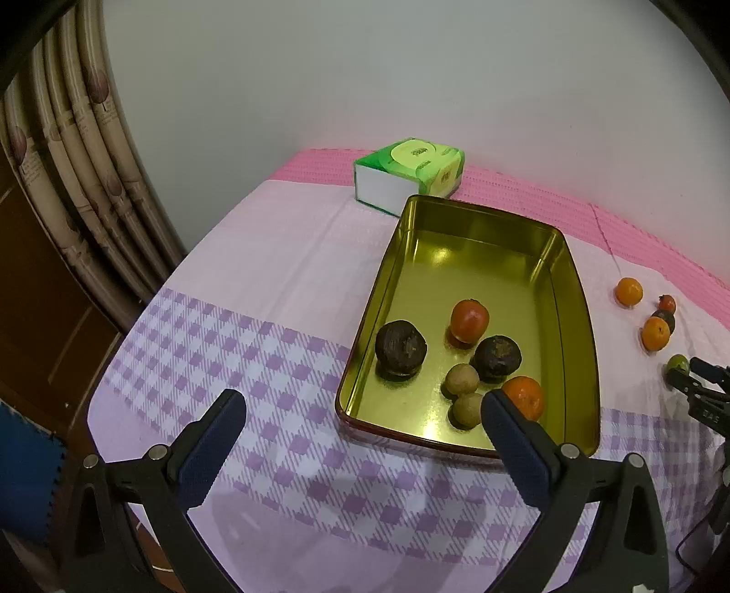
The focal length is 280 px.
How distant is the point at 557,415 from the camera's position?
17.6 cm

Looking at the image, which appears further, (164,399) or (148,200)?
(148,200)

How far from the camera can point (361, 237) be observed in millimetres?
310

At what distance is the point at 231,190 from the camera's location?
653 millimetres

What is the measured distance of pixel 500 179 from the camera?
398mm

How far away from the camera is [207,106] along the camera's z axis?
45.2 cm

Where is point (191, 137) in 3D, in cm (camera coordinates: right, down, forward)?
(-45.4, -45.7, 53.2)

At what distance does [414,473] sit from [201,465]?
0.479 ft

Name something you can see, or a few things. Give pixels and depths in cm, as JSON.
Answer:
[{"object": "tin", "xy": [589, 365], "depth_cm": 15.7}, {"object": "orange", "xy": [525, 397], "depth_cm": 16.0}, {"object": "red tomato", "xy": [470, 320], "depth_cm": 20.6}]

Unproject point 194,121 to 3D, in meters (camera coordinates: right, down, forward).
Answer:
(-0.427, -0.476, 0.491)

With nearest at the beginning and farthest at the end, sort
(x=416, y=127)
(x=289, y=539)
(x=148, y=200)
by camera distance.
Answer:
(x=289, y=539), (x=416, y=127), (x=148, y=200)

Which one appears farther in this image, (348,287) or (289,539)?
(348,287)

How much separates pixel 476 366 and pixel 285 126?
0.56 meters

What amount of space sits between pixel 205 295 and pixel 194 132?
577mm

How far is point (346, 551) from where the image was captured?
134 millimetres

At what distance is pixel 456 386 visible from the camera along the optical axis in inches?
7.23

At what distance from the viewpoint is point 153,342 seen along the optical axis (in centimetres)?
23.5

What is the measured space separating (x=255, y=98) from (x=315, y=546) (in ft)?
2.25
